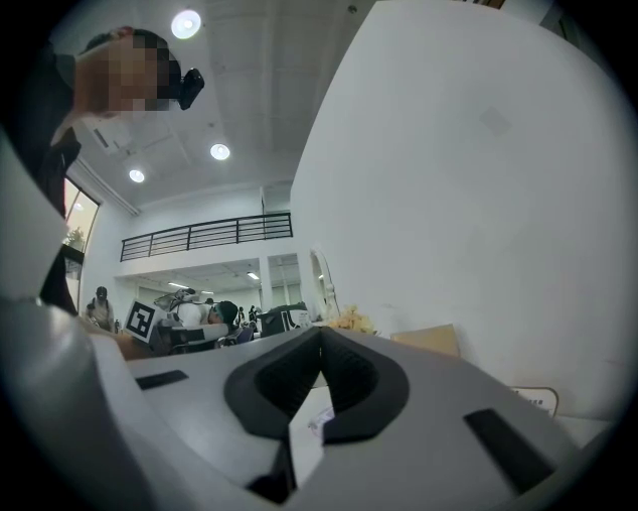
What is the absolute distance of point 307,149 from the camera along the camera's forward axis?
1.521 meters

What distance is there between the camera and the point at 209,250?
12.588ft

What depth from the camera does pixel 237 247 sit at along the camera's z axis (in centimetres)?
397.0

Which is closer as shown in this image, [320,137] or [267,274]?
[320,137]

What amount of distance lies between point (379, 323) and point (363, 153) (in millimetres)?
748

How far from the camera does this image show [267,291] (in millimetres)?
3731

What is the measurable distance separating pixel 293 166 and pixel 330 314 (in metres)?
5.487

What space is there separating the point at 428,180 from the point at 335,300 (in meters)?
1.033

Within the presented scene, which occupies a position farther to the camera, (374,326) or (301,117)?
(301,117)

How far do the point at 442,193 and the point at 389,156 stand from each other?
0.240 metres

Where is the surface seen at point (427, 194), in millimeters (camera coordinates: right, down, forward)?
(287, -161, 334)

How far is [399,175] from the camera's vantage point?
1.364ft

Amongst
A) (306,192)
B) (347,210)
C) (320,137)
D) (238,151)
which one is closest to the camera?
(347,210)

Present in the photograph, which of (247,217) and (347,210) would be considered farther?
(247,217)

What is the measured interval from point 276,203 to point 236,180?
1.676 meters

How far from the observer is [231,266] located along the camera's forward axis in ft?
14.048

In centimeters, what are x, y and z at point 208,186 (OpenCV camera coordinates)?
(-395.9, -243.6, 444.2)

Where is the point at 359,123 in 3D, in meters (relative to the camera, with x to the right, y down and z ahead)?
(0.183, -0.587, 0.533)

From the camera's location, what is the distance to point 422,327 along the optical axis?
39.2 cm

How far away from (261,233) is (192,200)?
11.364ft

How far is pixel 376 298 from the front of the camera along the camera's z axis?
2.087 feet

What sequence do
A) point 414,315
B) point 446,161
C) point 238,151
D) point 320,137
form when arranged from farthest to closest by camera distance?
point 238,151 > point 320,137 > point 414,315 > point 446,161

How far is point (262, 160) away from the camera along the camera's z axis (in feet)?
15.842
